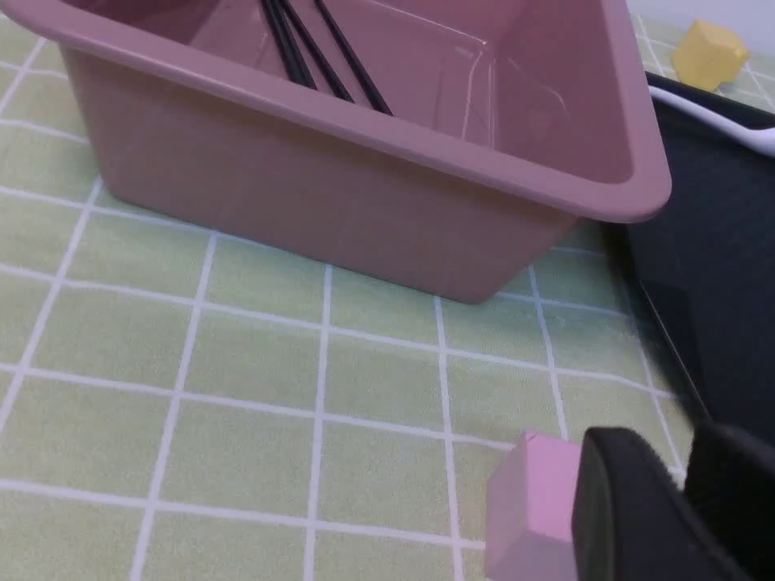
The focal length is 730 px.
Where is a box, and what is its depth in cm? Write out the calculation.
Position in the image: (346, 193)
Endpoints: (94, 151), (664, 151)
Size in the image = 664 - 94 = 570 px
Actual size ≈ 20.9 cm
Depth = focal length * actual size / size in the image = 730 * 20.9 / 570 = 26.8 cm
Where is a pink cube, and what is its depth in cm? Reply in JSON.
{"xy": [526, 508], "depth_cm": 22.4}
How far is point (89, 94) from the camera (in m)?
0.243
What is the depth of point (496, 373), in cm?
30.3
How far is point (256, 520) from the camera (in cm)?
23.1
